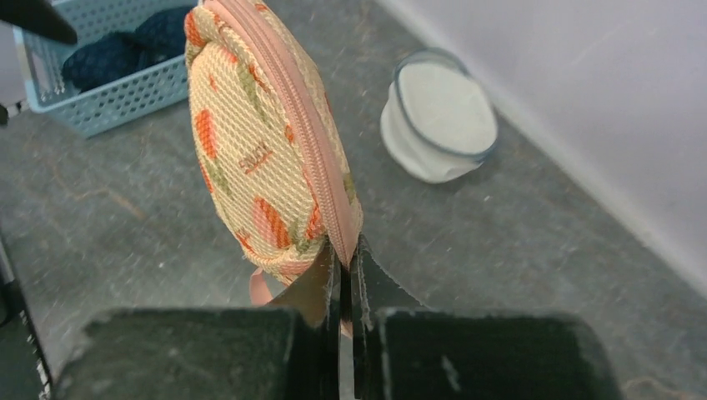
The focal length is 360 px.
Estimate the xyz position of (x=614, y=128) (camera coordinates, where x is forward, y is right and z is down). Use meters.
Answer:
(0.458, 0.337, -0.093)

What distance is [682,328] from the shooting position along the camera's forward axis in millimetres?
438

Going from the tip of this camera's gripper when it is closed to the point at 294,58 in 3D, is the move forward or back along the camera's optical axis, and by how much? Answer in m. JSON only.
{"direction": "back", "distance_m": 0.042}

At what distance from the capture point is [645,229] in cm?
48.8

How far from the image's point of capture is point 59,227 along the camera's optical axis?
499 millimetres

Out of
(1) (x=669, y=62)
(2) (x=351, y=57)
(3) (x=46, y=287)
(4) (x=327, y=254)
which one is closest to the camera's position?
(4) (x=327, y=254)

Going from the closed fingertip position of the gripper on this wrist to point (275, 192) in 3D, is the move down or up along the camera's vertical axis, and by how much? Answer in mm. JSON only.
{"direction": "up", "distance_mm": 20}

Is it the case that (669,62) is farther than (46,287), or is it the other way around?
(46,287)

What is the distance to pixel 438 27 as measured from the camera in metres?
0.622

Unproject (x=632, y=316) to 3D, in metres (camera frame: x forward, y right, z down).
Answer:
(0.443, 0.348, 0.143)

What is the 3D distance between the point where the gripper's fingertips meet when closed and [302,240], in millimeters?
24

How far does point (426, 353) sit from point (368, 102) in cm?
57.4

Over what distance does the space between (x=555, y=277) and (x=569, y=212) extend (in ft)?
0.324

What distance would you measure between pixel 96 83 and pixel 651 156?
0.801m

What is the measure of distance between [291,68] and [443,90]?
1.448 ft

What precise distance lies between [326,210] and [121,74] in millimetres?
628

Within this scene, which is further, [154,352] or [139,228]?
[139,228]

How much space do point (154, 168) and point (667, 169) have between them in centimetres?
68.3

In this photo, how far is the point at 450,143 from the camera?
0.470m

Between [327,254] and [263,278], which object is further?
[263,278]

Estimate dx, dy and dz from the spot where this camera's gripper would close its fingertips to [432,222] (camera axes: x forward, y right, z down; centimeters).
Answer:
(34.6, 11.2, 1.2)

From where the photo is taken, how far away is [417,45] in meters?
0.627

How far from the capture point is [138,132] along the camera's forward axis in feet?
1.838

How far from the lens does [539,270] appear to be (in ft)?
1.533

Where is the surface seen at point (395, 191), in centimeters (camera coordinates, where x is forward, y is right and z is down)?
(51.5, 6.2, -1.4)

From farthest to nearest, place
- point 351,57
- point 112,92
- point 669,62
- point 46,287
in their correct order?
point 351,57
point 112,92
point 46,287
point 669,62

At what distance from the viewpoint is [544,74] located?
1.646ft
